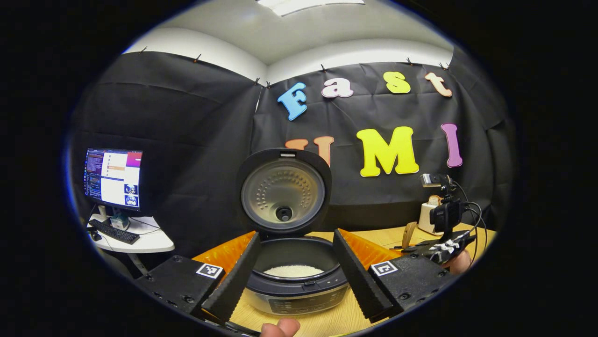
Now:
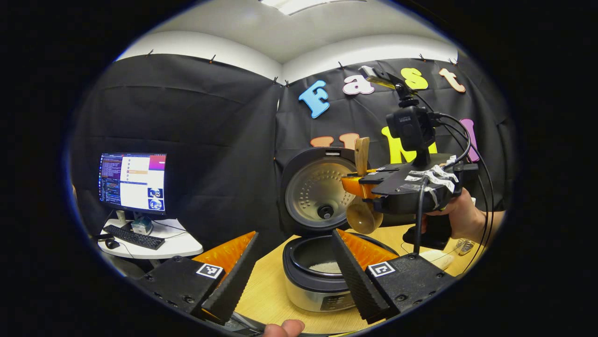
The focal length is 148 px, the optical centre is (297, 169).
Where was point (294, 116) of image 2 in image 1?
[271, 117]
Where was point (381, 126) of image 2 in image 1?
[357, 130]
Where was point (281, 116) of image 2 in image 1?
[259, 117]
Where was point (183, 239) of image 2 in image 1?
[156, 236]
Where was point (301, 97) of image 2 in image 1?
[279, 99]
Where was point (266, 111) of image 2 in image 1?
[245, 112]
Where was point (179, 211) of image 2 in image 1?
[155, 208]
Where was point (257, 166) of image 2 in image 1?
[231, 167]
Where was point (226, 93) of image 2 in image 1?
[206, 93]
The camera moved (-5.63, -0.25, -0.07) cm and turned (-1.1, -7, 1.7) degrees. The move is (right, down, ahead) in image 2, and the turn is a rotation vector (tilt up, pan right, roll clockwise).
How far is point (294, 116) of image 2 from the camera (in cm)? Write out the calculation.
Match in image 1: (271, 117)
Lens distortion: too large to triangulate
Estimated depth ≈ 104.3 cm
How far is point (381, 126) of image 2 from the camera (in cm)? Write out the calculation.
Match in image 1: (357, 130)
Lens distortion: too large to triangulate
Estimated depth ≈ 70.8 cm
